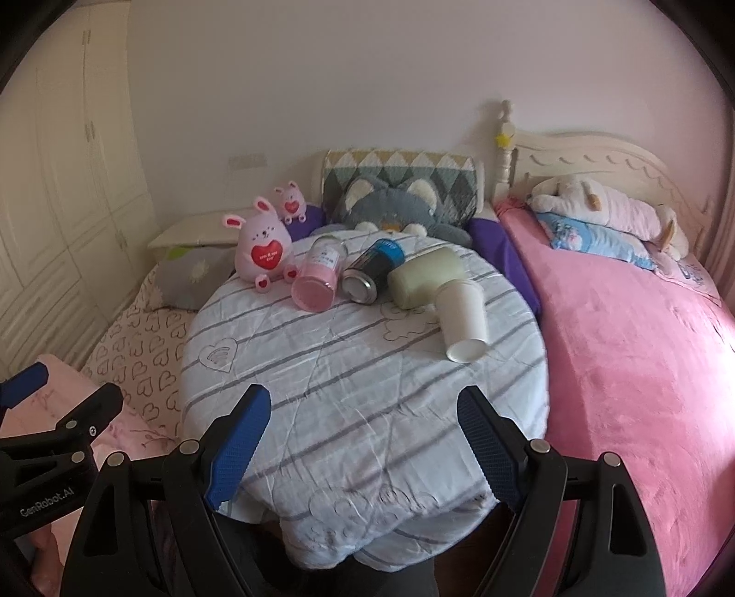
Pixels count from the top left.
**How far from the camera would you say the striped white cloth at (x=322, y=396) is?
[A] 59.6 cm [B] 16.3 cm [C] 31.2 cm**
C

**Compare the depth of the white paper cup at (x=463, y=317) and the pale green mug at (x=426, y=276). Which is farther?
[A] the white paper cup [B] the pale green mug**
B

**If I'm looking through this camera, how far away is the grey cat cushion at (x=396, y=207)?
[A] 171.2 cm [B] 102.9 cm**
B

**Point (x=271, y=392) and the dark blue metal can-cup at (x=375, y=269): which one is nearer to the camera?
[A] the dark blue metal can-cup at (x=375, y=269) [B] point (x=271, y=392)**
B

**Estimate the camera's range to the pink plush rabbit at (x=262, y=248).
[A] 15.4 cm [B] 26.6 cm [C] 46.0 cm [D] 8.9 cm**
C

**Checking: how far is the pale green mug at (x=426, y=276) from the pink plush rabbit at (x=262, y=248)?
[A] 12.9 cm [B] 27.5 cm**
B

